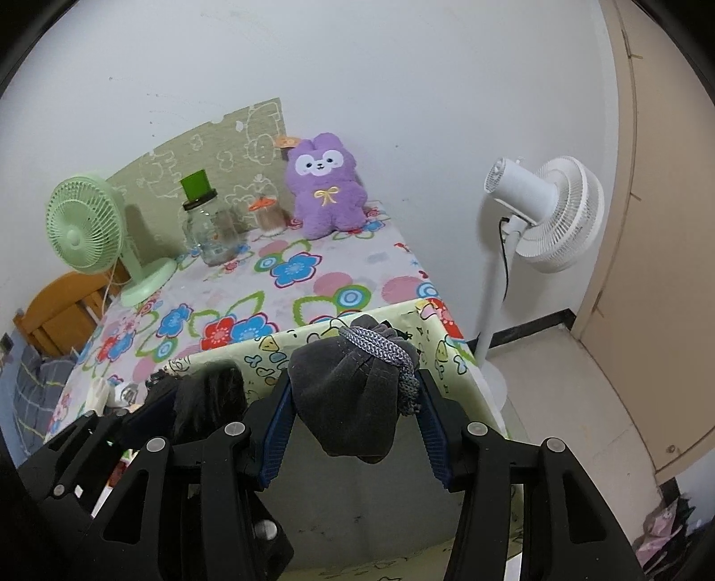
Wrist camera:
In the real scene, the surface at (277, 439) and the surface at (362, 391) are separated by 3.6 cm, point to point.
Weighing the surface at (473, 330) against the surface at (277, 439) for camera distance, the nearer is the surface at (277, 439).
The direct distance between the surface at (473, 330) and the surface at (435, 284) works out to 29.5 cm.
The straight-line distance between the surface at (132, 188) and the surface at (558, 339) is 166.0 cm.
